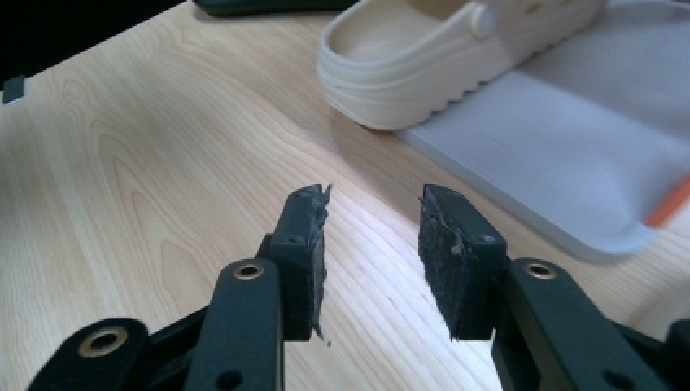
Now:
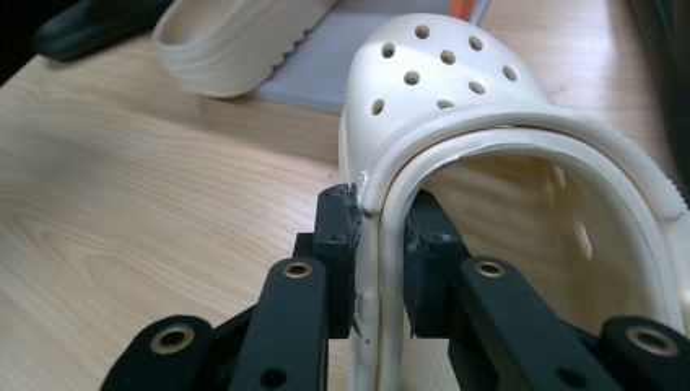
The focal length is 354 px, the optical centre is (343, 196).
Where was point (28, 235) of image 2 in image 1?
[119, 186]
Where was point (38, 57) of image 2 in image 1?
[190, 3]
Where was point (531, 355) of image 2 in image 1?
on the gripper
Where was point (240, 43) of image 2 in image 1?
[413, 78]
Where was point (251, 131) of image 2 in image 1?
[380, 174]
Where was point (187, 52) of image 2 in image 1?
[353, 70]
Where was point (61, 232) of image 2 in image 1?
[149, 198]
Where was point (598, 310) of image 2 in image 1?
out of view
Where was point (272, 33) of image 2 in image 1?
[449, 77]
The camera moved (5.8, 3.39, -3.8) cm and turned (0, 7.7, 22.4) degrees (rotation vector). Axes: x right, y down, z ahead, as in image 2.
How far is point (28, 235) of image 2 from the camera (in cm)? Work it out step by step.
In image 1: (119, 186)
Lens distortion: small
Without the rotation = (119, 186) rotated by (0, -7.7, -22.4) degrees = (62, 290)
Shift in y = 290 - 235 = 55 px
Pixels from centre = 290 - 196 = 94 px
Depth = (focal length * move down - pixels from centre * move ahead) / shift = (354 * 3.39 - 94 * (-3.8)) / 55 = (1200.06 - (-357.2)) / 55 = 1557.26 / 55 = 28.3 cm
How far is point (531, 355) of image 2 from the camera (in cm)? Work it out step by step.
In image 1: it moves with the camera, so can't triangulate
Estimated depth ~ 5.1 cm
